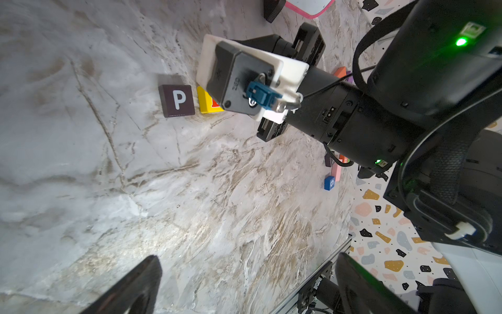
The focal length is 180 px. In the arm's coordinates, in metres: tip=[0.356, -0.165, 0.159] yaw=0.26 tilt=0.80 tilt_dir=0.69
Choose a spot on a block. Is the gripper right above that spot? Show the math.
Block: pixel (208, 105)
Where the gripper would land: (160, 194)
Error right in the image ≈ 0.051 m
Error up in the image ≈ 0.094 m
Image right, in the arm's axes = (cos(yaw), sin(yaw)) = (cos(0.26), sin(0.26)) = (0.966, 0.257)
Image up, in the arm's axes = (-sin(yaw), cos(yaw)) = (-0.257, 0.966)
Move = error right · image right + error up · image up = 0.051 · (0.966, 0.257) + 0.094 · (-0.257, 0.966) = (0.025, 0.104) m
Target = tip + move = (0.356, -0.165) + (0.025, 0.104) = (0.381, -0.061) m
Distance to move = √(0.025² + 0.104²) = 0.107 m
Lined up (within 0.02 m)? 0.107 ≥ 0.02, so no
